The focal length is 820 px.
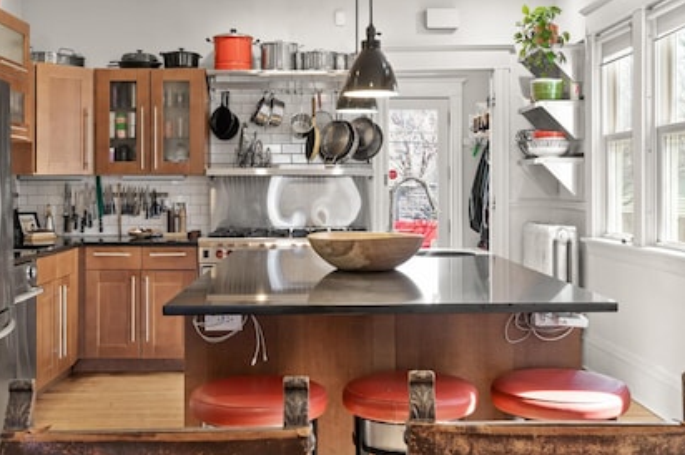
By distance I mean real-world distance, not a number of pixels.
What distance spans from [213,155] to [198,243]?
2.69 ft

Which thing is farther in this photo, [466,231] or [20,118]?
[466,231]

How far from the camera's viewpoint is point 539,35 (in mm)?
5245

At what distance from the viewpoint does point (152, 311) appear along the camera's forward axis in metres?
5.53

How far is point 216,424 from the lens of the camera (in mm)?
2265

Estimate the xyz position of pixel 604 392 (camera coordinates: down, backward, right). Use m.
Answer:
(0.47, -2.35, 0.74)

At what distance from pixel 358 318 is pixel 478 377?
45 centimetres

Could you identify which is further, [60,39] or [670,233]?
[60,39]

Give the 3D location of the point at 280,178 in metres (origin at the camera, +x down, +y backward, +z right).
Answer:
(-0.37, -6.12, -0.47)

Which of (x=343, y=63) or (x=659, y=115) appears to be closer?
(x=659, y=115)

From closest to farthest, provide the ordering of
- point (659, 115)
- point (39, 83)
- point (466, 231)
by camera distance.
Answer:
point (659, 115) → point (39, 83) → point (466, 231)

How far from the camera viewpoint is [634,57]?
4477mm

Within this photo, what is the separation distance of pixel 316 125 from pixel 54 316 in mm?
2243

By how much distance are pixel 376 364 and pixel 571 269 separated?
9.56ft

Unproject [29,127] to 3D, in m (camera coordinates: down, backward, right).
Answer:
(-0.64, -5.19, -2.00)

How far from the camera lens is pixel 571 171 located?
5.36m

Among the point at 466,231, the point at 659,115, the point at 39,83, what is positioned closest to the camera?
the point at 659,115

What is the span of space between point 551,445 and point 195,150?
16.1 feet

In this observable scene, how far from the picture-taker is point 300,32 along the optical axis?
237 inches

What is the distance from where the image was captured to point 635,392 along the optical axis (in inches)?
184

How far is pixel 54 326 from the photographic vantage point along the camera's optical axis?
506 centimetres

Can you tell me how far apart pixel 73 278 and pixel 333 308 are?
3623 mm

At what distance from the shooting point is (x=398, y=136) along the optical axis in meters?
6.61
